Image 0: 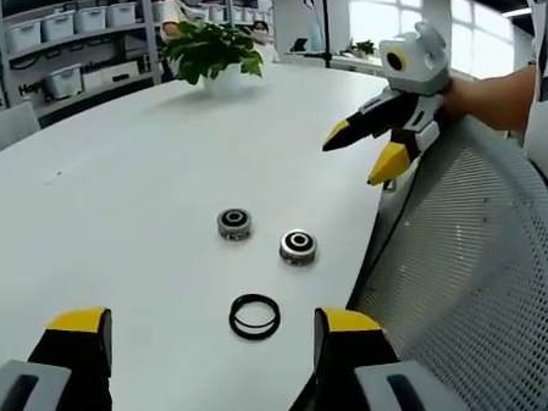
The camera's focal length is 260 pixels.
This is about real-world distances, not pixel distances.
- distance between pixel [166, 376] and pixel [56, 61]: 114 inches
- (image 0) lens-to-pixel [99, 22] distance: 56 inches
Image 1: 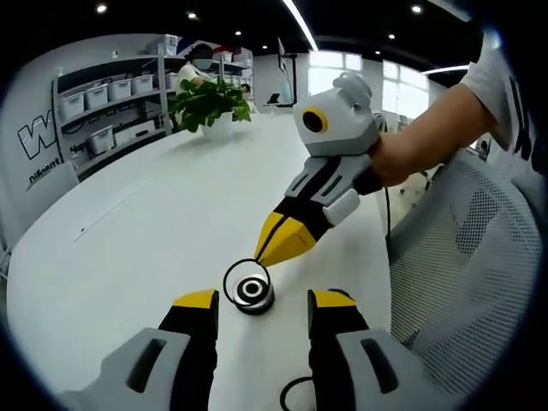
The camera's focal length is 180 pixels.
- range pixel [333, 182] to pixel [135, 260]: 11 inches
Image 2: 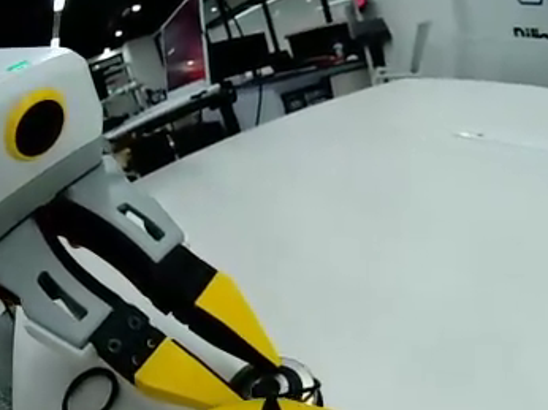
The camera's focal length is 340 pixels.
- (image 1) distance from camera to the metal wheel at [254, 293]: 6 inches
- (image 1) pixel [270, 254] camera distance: 6 inches
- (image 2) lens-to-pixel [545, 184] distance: 10 inches
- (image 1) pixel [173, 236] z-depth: 10 inches
